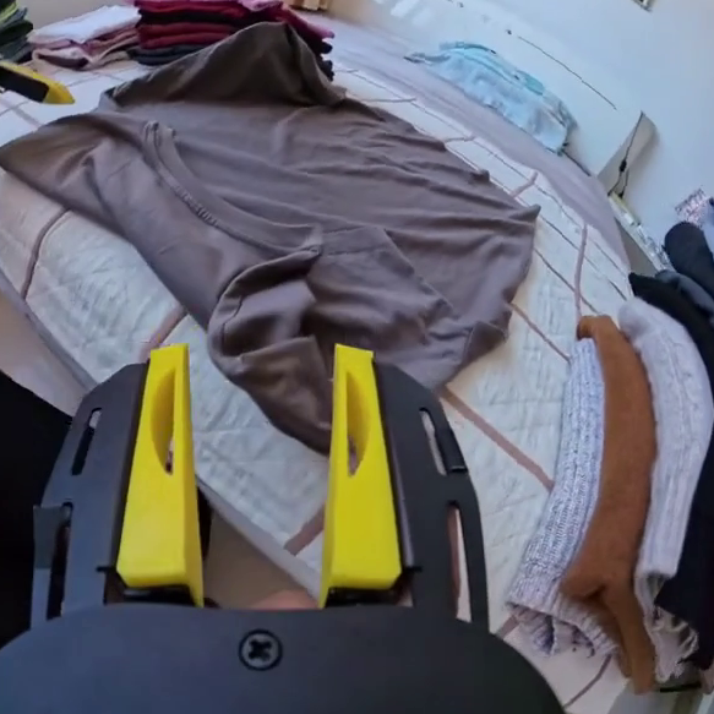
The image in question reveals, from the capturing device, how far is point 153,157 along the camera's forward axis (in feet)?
1.013

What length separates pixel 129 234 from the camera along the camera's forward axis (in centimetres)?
26.3

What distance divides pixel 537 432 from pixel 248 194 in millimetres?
386

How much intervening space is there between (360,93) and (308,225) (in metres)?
0.640

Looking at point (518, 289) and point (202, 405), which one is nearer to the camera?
point (202, 405)

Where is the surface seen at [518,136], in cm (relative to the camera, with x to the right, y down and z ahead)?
(69.4, -87.2, 119.1)

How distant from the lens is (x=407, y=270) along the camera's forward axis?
356 mm

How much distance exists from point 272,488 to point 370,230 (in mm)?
272

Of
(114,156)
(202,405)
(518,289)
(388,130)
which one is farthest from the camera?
(388,130)

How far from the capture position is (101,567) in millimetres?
45

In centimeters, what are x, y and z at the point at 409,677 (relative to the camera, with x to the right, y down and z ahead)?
(1.2, 4.8, 3.9)

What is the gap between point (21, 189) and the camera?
253 mm

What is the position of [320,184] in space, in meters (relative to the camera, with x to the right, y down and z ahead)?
(-0.036, -0.211, 0.394)

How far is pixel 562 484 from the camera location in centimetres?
28.4

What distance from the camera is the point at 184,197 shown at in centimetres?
29.8

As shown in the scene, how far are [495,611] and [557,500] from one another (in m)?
0.110

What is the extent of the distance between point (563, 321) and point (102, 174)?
63.4cm

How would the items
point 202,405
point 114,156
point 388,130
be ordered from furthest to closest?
1. point 388,130
2. point 114,156
3. point 202,405

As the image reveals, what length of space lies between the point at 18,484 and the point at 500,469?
41.1 cm

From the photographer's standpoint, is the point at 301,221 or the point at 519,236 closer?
the point at 301,221

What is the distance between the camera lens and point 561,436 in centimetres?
34.4

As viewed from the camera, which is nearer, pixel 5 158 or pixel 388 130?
pixel 5 158

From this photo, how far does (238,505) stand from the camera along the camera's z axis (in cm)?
22.1
